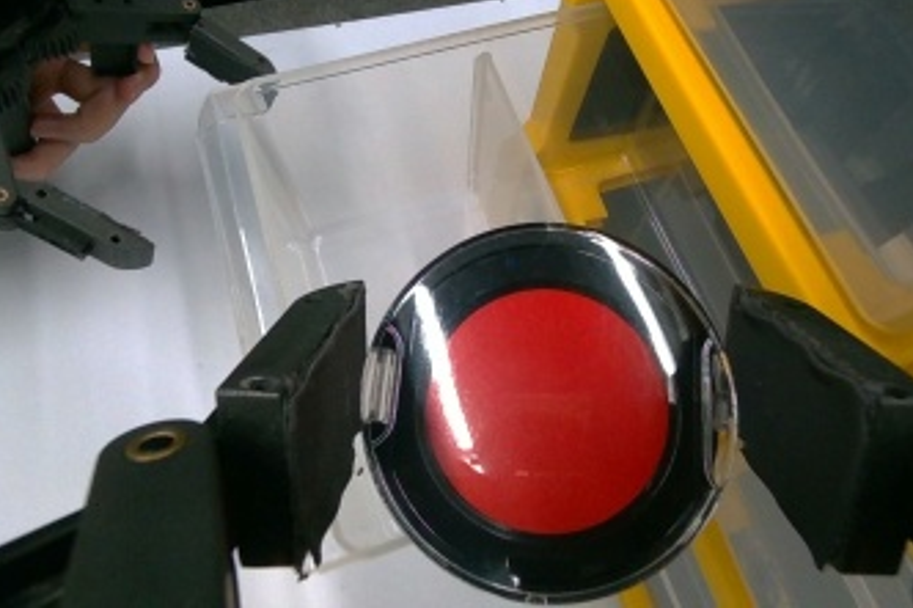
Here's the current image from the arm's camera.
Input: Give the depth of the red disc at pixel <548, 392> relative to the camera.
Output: 84 millimeters
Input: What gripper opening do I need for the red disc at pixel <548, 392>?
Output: 33 millimeters
